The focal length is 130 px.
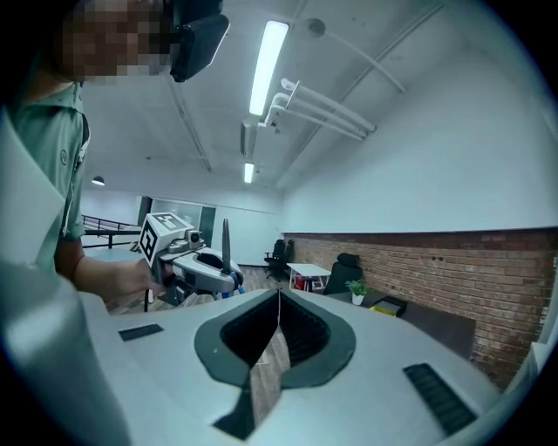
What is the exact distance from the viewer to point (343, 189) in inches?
71.70

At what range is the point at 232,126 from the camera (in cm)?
214.9

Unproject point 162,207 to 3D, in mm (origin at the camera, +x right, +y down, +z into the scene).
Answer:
(-3967, -557, 3502)

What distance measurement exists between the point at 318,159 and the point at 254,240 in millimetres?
3056

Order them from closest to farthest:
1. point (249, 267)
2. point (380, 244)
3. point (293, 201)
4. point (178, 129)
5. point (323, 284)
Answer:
point (380, 244), point (323, 284), point (178, 129), point (293, 201), point (249, 267)

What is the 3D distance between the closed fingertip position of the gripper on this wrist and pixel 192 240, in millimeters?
198

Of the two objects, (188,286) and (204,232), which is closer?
(188,286)

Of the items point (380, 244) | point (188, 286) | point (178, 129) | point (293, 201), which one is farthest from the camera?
point (293, 201)

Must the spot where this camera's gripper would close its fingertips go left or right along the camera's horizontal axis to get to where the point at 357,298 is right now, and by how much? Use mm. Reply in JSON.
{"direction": "right", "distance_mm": 620}

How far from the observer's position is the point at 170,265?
17.1 cm

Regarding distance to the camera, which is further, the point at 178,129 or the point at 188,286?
the point at 178,129

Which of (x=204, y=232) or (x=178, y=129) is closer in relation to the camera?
(x=178, y=129)

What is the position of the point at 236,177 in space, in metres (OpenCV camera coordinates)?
(-1.523, -1.595, 4.186)

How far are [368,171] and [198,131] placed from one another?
128.31 inches

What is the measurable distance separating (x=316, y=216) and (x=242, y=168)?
2.78 m

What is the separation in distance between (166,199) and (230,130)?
3.23 meters

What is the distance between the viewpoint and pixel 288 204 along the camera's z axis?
4.09 metres

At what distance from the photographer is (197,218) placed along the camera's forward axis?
3832 mm

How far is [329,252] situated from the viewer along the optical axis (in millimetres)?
2152

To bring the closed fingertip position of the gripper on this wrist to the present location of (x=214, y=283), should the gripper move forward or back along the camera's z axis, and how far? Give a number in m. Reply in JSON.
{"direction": "forward", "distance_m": 0.066}

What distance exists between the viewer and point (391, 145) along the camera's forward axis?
1.05 metres

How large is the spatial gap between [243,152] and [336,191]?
175.1 cm

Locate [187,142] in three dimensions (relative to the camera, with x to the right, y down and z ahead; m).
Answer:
(-2.373, -2.057, 2.573)

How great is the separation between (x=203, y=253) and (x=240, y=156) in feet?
11.82

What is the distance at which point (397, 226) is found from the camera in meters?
1.01

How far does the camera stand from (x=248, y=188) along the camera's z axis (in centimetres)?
428.1

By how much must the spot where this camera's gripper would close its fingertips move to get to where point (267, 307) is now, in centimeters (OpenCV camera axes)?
(-0.4, 0.8, -1.9)
